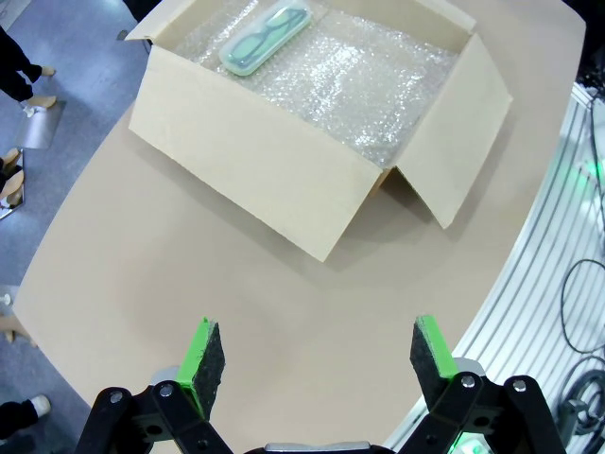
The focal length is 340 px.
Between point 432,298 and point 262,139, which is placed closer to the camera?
point 262,139

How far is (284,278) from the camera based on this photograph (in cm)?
43.0

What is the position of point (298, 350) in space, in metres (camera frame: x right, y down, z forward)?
(-0.005, 0.149, 0.415)

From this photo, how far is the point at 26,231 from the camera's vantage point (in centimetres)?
141.8

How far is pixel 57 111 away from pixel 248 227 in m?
1.865

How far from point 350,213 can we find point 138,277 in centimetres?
30.0

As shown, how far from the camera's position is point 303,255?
1.420 ft

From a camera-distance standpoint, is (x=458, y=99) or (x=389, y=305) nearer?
(x=458, y=99)

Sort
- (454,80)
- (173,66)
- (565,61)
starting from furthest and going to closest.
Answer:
(565,61) > (173,66) > (454,80)

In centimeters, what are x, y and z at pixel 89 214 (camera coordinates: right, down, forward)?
(-32.5, -2.8, 45.3)

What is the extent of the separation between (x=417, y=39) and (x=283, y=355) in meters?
0.489

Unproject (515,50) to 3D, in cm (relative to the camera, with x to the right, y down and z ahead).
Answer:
(38.4, -32.7, 47.0)

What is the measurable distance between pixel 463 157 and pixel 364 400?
0.330 m

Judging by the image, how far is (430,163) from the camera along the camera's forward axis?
1.159 feet

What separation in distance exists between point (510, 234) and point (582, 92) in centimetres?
58.3

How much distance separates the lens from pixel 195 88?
1.250 feet

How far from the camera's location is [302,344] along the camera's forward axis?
0.416 m

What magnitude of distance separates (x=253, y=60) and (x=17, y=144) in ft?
6.551

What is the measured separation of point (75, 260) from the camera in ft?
1.456

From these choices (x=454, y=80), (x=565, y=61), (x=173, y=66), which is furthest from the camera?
(x=565, y=61)

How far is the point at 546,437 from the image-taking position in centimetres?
6.2

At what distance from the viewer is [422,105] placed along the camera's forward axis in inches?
17.16

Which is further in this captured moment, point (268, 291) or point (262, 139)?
point (268, 291)
